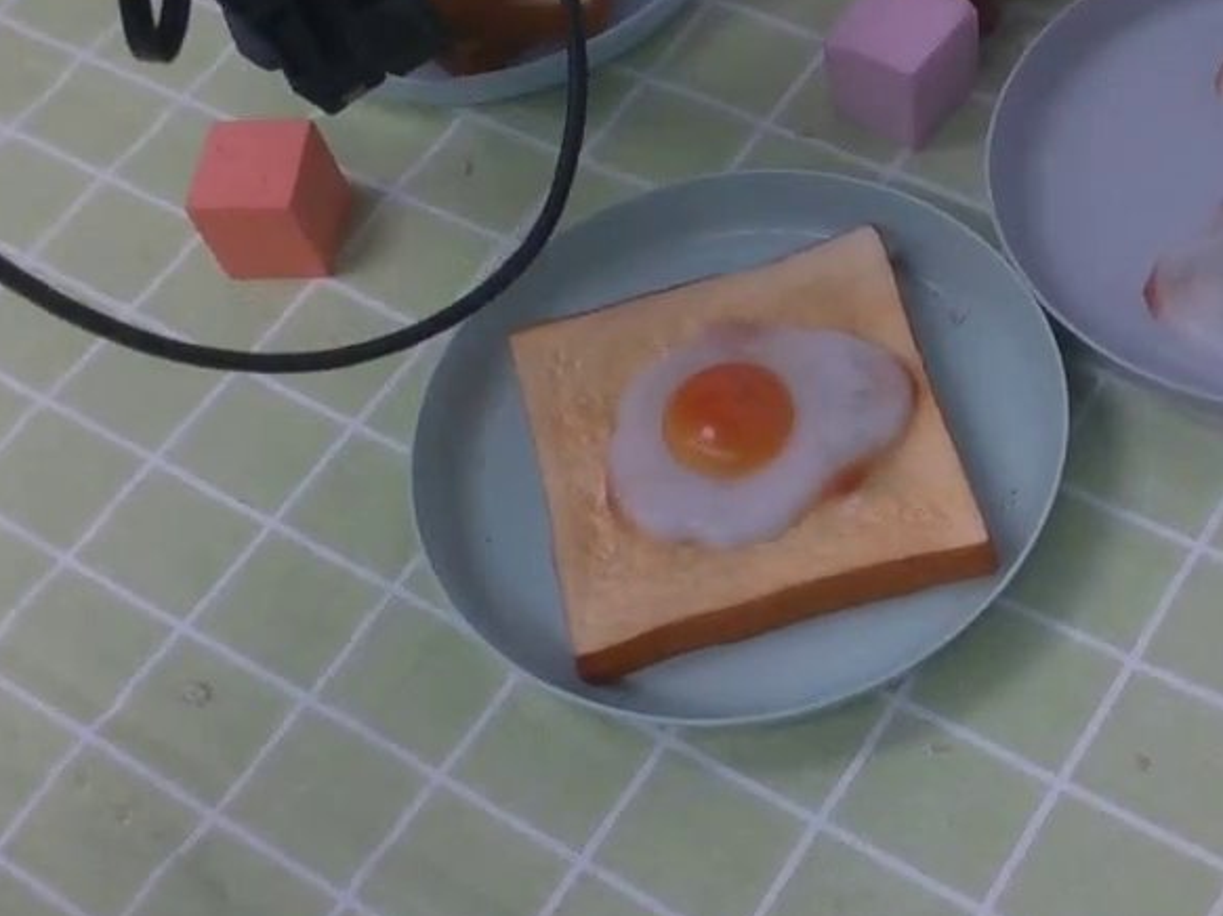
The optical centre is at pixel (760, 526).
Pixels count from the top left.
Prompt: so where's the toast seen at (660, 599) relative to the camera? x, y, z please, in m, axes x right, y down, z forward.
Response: -0.027, 0.020, 0.511

